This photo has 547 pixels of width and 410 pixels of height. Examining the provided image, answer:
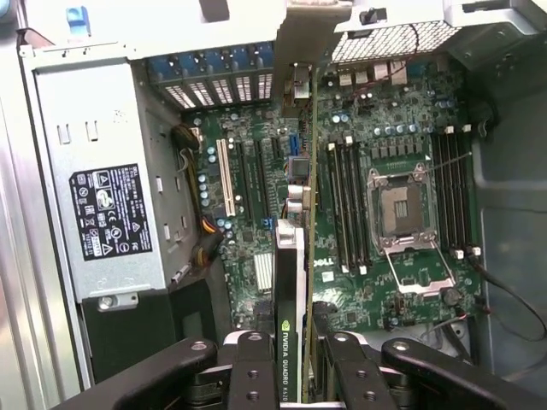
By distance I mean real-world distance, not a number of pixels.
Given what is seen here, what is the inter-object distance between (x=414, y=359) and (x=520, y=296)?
12.60 inches

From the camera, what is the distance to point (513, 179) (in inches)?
13.39

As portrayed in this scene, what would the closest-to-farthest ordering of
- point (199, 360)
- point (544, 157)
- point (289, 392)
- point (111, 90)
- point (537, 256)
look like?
point (199, 360)
point (289, 392)
point (111, 90)
point (544, 157)
point (537, 256)

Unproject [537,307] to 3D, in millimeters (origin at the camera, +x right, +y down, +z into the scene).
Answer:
(259, 96, 325)

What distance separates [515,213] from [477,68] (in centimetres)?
15.1

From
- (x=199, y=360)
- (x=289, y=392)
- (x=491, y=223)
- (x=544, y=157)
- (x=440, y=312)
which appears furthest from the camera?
(x=440, y=312)

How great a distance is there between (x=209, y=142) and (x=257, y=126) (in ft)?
0.187

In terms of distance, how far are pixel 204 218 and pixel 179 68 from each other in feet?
0.507

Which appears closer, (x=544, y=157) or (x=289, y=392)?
(x=289, y=392)

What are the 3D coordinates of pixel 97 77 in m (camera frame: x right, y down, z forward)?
(-0.123, -0.093, 0.235)

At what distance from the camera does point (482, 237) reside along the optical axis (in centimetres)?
39.4

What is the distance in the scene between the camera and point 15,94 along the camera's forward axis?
39.4cm

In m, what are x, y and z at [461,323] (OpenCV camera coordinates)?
(0.241, 0.145, 0.424)

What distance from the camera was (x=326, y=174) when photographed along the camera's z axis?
0.390 metres

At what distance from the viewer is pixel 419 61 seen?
37.0 centimetres

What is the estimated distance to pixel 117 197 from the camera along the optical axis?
24.0 centimetres

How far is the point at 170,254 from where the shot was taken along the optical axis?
0.888ft

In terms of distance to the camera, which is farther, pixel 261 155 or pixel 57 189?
pixel 261 155

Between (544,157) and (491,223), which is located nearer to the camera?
(544,157)

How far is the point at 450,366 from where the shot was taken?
8.9cm

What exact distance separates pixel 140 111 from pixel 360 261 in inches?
11.15

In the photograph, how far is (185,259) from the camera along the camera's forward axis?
31.6 cm

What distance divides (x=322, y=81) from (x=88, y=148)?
9.96 inches
